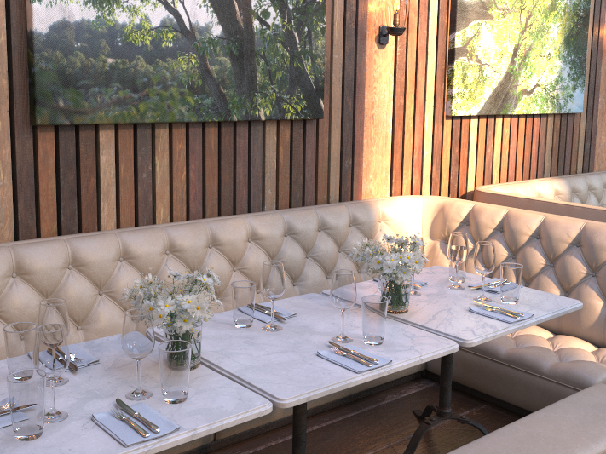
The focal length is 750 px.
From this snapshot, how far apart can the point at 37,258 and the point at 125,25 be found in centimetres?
112

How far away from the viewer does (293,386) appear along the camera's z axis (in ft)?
7.34

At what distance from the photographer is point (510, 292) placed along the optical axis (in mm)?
3072

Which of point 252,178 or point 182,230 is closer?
point 182,230

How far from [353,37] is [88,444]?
312 centimetres

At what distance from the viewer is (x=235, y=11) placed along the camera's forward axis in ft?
12.4

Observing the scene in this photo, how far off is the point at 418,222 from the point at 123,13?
2.20m

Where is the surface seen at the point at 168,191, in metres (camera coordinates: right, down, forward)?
(-0.67, -0.18, 3.77)

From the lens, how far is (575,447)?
8.14ft

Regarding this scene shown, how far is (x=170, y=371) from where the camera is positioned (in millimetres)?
2076

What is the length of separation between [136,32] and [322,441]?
2.03 metres

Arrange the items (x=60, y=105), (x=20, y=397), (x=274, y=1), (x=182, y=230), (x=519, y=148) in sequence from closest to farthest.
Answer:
(x=20, y=397) < (x=60, y=105) < (x=182, y=230) < (x=274, y=1) < (x=519, y=148)

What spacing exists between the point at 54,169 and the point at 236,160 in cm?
99

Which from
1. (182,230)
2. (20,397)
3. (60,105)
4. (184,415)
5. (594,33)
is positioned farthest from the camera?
(594,33)

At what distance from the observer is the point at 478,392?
380 cm

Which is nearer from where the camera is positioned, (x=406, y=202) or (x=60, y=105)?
(x=60, y=105)

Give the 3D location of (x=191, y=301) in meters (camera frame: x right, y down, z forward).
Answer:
(-0.33, 0.22, 2.24)

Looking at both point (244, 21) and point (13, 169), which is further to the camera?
point (244, 21)

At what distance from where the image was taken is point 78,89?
3.32 metres

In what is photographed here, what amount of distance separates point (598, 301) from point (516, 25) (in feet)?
7.72

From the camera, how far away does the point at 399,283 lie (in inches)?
114

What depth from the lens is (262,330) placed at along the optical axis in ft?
8.95

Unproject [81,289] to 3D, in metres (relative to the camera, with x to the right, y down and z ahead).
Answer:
(-0.96, 0.27, 3.28)
